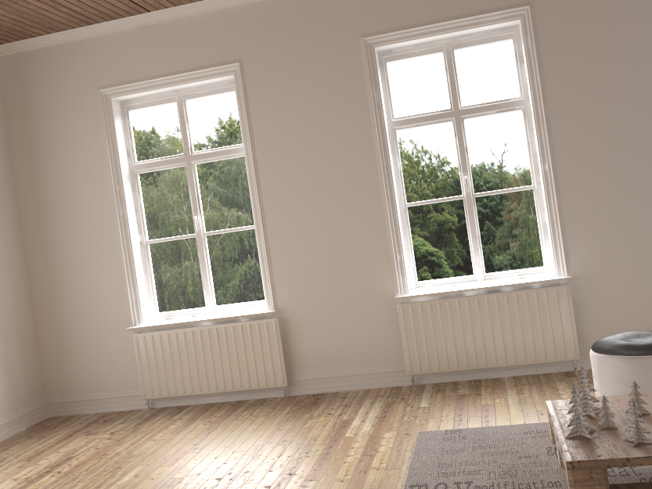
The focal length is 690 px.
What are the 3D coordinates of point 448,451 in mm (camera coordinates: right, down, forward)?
(641, 1084, 3667)

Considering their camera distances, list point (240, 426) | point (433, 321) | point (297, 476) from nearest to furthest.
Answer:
point (297, 476)
point (240, 426)
point (433, 321)

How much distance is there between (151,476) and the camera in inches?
156

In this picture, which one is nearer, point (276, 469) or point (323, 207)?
point (276, 469)

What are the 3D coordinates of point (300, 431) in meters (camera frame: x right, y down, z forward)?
(-0.16, 1.18, 4.40)

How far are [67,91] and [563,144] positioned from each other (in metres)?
3.89

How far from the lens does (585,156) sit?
15.8ft

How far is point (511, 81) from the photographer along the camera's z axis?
5085mm

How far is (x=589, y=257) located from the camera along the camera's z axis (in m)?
4.85

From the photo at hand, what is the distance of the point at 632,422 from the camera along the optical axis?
2595mm

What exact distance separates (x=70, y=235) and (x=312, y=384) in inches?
91.4

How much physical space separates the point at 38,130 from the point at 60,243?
95 centimetres

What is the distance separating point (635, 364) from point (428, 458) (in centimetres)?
116

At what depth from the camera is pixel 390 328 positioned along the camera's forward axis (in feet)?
17.0

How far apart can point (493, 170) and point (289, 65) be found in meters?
1.72

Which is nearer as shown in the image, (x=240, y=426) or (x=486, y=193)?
(x=240, y=426)

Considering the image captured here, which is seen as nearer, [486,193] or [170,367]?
[486,193]

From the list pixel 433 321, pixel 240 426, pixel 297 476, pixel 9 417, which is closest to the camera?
pixel 297 476

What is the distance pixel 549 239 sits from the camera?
5.06 meters

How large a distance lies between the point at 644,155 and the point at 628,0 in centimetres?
107

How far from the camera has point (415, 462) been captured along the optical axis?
3.58 metres

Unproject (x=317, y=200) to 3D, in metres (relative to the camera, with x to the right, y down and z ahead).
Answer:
(-0.06, -0.33, 5.24)

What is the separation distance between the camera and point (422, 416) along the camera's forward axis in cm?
435
